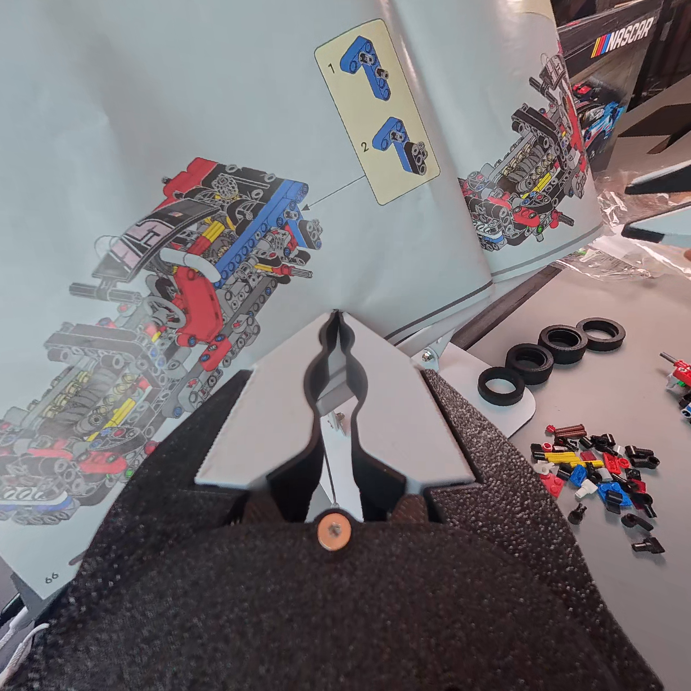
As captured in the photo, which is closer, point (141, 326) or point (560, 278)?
point (141, 326)

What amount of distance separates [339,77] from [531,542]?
173 mm

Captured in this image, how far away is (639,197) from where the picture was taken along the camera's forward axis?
43.0cm

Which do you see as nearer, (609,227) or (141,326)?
(141,326)

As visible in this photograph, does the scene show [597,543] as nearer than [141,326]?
No

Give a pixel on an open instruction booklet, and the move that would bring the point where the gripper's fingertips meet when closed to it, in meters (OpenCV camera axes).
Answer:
(261, 112), offset (-0.034, -0.080, -0.035)

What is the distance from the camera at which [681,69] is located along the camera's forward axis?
285.5 cm

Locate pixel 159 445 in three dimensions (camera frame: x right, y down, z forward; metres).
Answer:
(-0.046, 0.025, 0.071)

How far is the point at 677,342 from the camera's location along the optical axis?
0.994 ft

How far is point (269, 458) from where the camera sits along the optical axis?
0.224ft

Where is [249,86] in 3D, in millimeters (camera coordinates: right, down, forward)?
(-38, -102, 114)

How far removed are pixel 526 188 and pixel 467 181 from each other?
0.128ft

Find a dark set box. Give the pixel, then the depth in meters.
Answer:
[617, 41], 0.356 meters

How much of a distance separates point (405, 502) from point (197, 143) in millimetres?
138

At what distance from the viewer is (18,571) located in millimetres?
130

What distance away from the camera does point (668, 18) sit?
2676 millimetres

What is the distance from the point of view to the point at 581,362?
315 millimetres

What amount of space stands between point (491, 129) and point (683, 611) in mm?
307

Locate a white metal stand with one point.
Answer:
[519, 415]

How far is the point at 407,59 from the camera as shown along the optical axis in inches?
5.50
